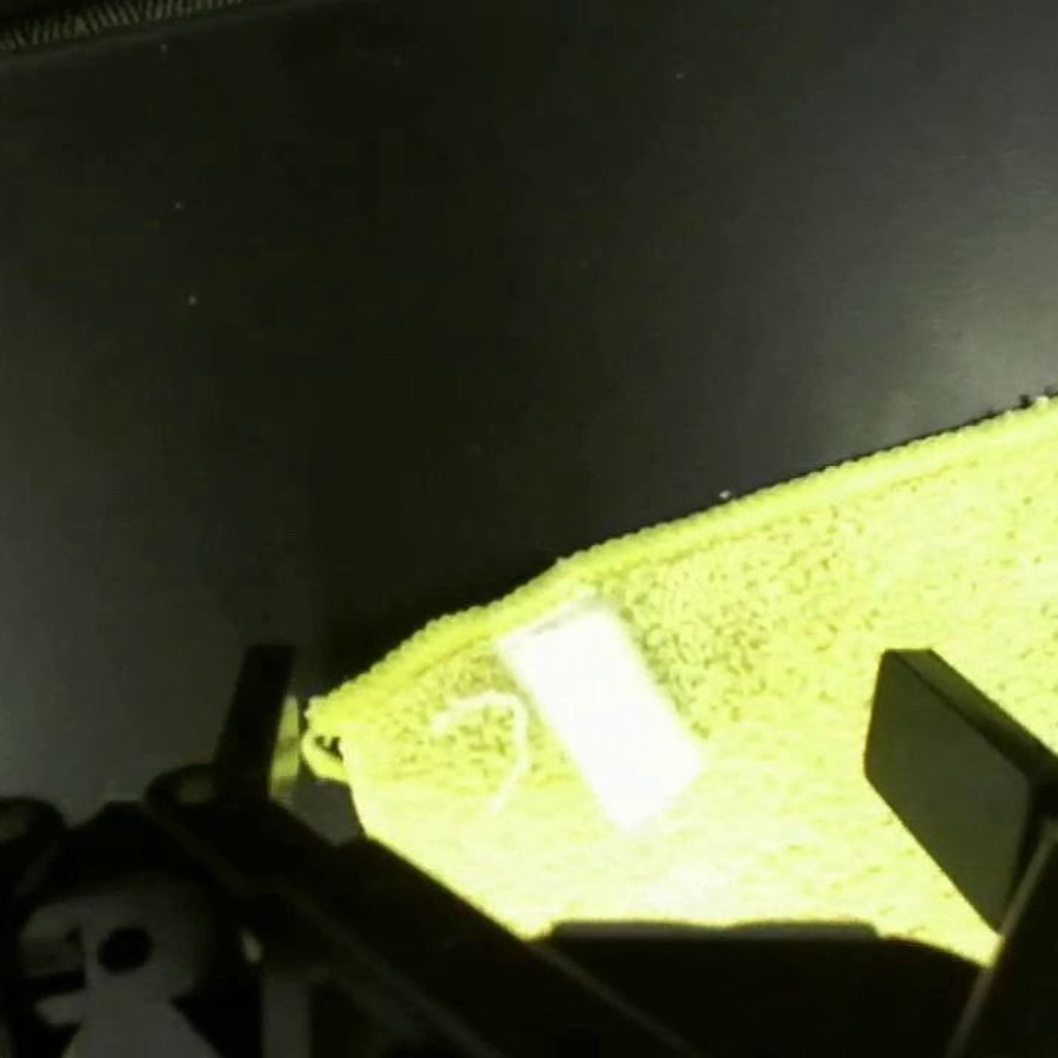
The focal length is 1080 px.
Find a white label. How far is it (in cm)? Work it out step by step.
Pixel: (572, 656)
Edges: (559, 738), (653, 678)
Apparent size = sqrt((653 - 559)^2 + (738 - 678)^2) = 112 px
Actual size: about 1.9 cm
Depth = focal length * actual size / apparent size = 1080 * 1.9 / 112 = 18.3 cm
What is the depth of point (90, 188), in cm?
16.1
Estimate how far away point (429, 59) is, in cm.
16.0
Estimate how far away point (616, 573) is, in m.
0.18
